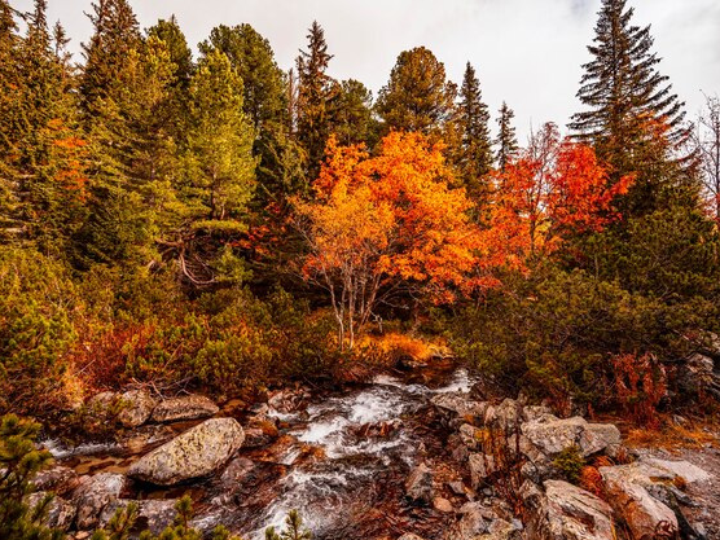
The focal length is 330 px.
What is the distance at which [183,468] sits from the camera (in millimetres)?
6124

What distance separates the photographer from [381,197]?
52.4 ft

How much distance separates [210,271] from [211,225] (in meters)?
2.70

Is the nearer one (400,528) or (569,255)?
(400,528)

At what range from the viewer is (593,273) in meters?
9.56

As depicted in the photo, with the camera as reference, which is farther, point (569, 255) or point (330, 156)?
point (330, 156)

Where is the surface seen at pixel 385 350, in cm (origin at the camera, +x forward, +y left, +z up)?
(1464, -108, -353)

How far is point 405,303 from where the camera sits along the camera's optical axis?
19.5 metres

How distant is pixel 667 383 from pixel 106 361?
13.2 metres

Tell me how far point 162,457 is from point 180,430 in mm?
2001

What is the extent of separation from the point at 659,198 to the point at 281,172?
15.6 meters

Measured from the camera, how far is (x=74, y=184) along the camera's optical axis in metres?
13.9

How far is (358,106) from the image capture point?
25.4 m

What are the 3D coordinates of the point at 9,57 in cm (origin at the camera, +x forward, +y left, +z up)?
(1246, 1364, 826)

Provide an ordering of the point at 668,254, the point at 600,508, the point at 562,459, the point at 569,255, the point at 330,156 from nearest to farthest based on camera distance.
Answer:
the point at 600,508, the point at 562,459, the point at 668,254, the point at 569,255, the point at 330,156

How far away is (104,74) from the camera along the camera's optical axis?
76.2ft

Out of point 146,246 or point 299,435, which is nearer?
point 299,435

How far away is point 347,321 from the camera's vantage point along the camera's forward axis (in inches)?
661

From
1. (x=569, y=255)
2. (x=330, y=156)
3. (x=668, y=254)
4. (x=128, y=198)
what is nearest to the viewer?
(x=668, y=254)

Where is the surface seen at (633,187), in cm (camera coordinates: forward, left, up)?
(1235, -993, 302)

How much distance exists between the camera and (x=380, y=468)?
23.4 feet

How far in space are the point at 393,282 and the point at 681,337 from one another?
1194 cm

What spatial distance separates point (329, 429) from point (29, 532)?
7.41 m
